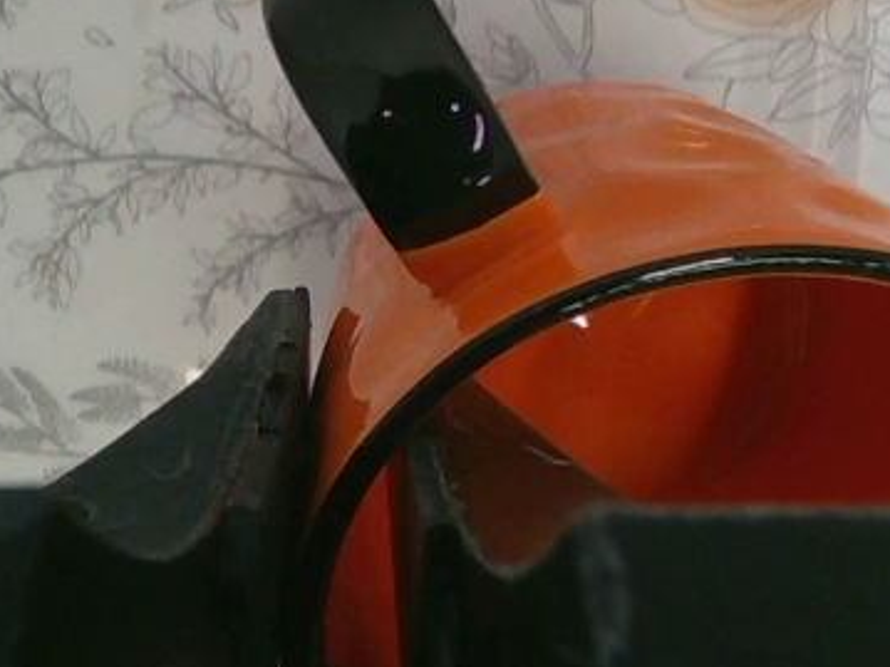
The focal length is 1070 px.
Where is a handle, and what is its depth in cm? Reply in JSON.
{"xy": [373, 58], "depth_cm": 9.5}
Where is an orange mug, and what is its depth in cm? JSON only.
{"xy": [759, 348], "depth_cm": 16.8}
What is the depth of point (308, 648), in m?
0.095
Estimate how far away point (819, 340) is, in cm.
16.0
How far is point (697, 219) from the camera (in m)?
0.098
